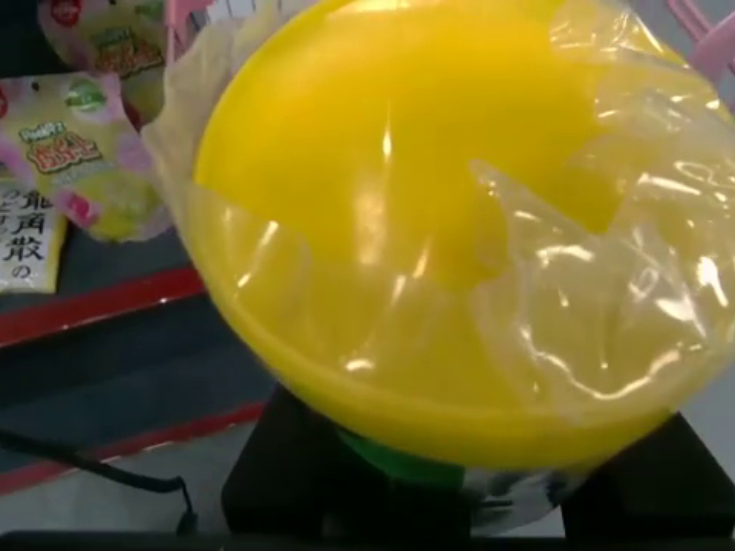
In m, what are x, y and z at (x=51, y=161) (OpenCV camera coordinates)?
(-0.342, -0.124, 0.573)

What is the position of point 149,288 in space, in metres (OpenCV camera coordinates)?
(-0.271, 0.016, 0.651)

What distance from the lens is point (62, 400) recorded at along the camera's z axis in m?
1.01

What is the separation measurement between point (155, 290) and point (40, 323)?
0.473ft

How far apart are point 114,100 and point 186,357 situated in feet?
1.97

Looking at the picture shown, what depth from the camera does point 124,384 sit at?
1.00m

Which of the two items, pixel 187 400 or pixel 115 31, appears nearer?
pixel 115 31

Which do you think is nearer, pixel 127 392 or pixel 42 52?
pixel 42 52

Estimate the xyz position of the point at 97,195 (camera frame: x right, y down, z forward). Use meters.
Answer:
(-0.309, -0.093, 0.604)

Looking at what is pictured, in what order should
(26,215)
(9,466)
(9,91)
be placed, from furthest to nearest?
(9,466) > (26,215) > (9,91)

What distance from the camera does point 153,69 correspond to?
636 millimetres

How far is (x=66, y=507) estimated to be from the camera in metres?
0.98

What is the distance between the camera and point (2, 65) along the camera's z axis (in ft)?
2.23

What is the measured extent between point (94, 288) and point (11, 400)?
0.56 m

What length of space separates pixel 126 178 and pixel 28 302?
20.4cm

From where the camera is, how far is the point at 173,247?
25.56 inches

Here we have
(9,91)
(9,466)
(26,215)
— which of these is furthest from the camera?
(9,466)

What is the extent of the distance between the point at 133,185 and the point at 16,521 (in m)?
0.78

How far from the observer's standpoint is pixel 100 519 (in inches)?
38.22

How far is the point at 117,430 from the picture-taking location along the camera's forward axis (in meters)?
0.97

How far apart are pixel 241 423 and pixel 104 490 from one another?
273mm

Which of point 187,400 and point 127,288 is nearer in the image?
point 127,288

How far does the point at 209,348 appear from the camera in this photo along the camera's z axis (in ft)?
3.32
